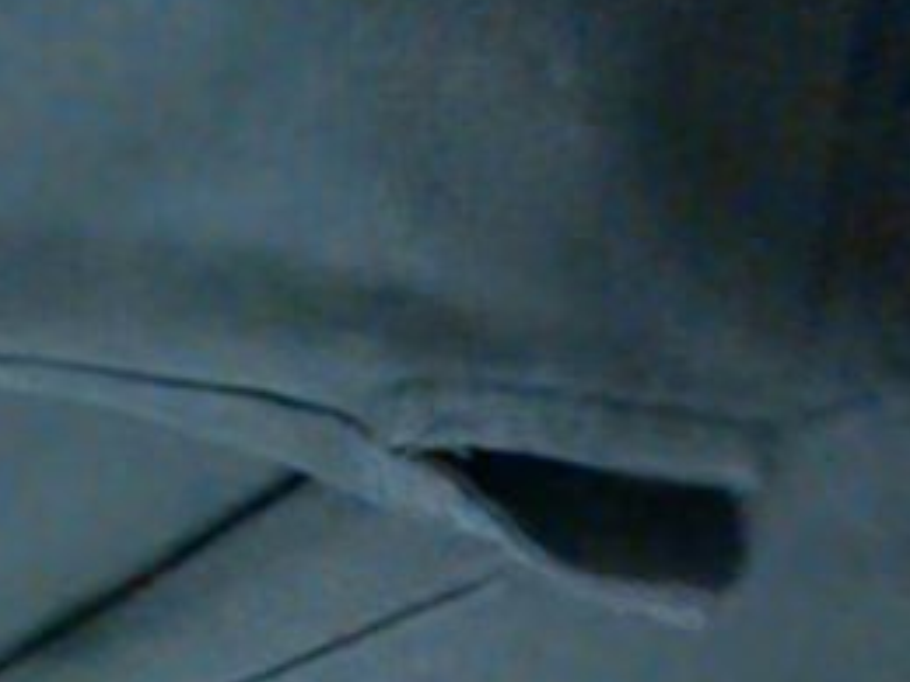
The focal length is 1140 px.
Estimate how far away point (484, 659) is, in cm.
16.2
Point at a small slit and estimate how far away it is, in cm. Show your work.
Position in the image: (603, 519)
Edges: (579, 566), (595, 470)
Span in pixels = √((595 - 579)² + (566 - 470)²) = 97 px
Real span ≈ 1.3 cm
Distance = focal length · real span / span in pixels = 1140 · 1.3 / 97 = 15.3 cm
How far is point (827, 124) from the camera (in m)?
0.140
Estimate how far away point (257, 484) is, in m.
0.161
